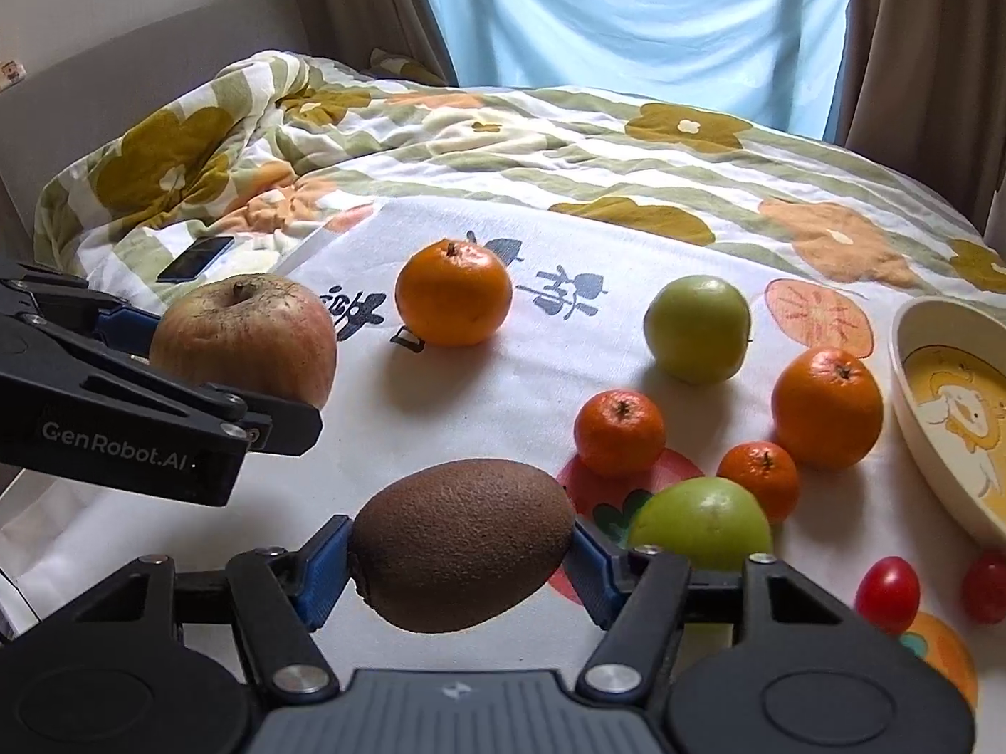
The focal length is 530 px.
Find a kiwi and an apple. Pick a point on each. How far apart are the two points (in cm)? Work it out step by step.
Kiwi: at (456, 541), depth ≈ 11.5 cm
Apple: at (255, 332), depth ≈ 16.2 cm
Gap across the image ≈ 8.3 cm
Depth gap = 16.2 - 11.5 = 4.7 cm
Total distance = √(gap across the image² + depth gap²) = √(8.3² + 4.7²) = 9.5 cm
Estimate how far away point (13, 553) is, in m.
0.187
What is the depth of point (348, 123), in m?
1.037
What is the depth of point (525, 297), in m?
0.307
